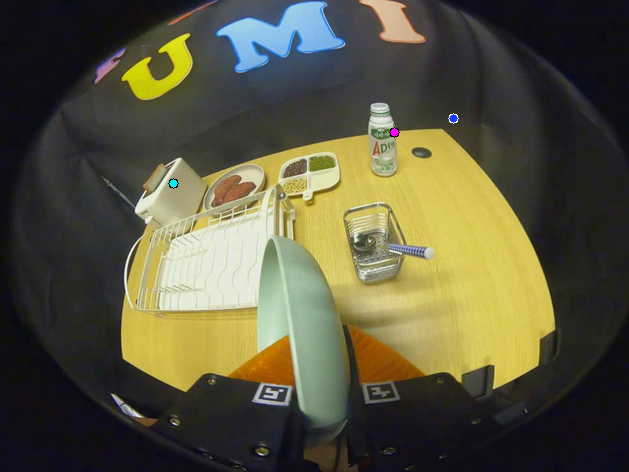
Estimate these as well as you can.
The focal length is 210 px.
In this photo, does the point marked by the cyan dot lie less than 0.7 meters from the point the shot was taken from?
yes
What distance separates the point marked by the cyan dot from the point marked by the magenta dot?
The distance of the point marked by the cyan dot from the point marked by the magenta dot is about 0.560 meters.
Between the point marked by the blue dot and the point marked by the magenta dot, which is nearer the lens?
The nearer to the camera, of the point marked by the magenta dot and the point marked by the blue dot, is the point marked by the magenta dot.
